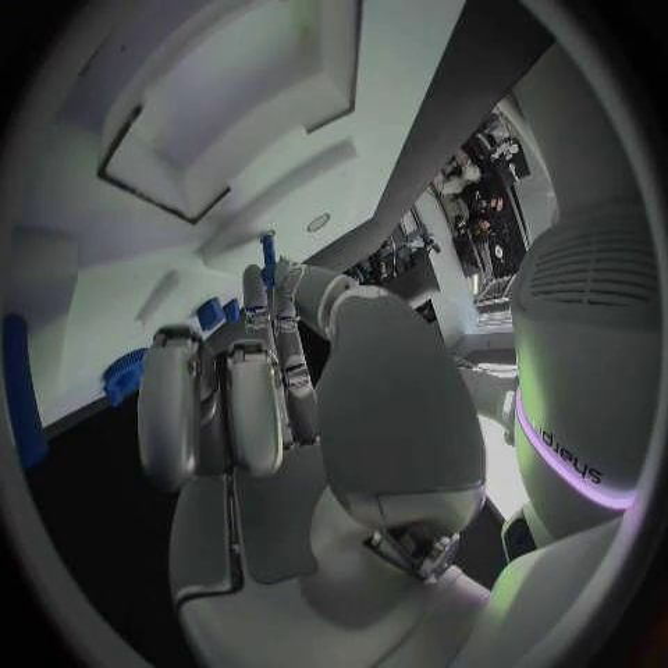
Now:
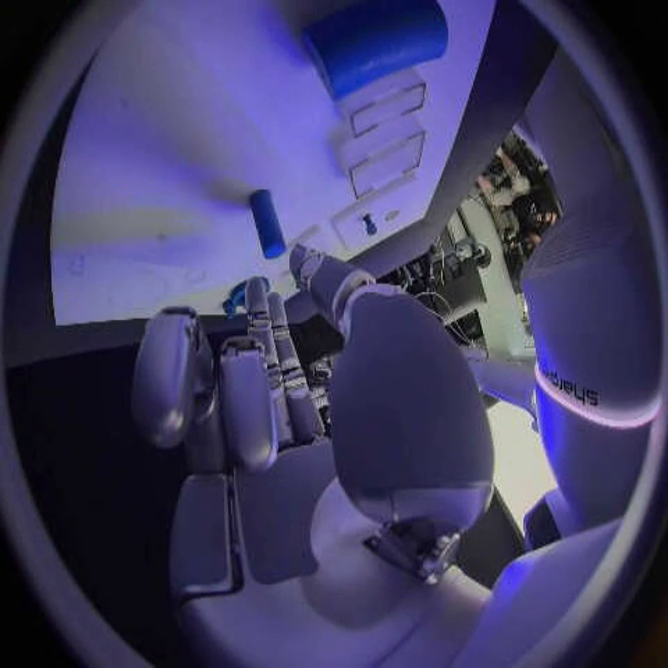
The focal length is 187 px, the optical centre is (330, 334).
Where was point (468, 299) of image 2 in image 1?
[421, 289]
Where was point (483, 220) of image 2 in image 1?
[432, 208]
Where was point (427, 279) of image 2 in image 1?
[379, 274]
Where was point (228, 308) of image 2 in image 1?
[114, 392]
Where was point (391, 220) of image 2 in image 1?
[323, 230]
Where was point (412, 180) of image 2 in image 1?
[351, 162]
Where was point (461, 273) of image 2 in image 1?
[413, 264]
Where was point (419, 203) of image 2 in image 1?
[365, 201]
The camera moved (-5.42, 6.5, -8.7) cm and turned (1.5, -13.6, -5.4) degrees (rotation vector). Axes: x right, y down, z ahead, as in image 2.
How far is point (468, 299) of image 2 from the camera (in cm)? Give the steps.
Same point in image 1: (421, 289)
Lens distortion: too large to triangulate
Depth ~ 126.5 cm
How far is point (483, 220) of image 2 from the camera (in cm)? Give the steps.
Same point in image 1: (432, 208)
Lens distortion: too large to triangulate
Depth ~ 184.5 cm
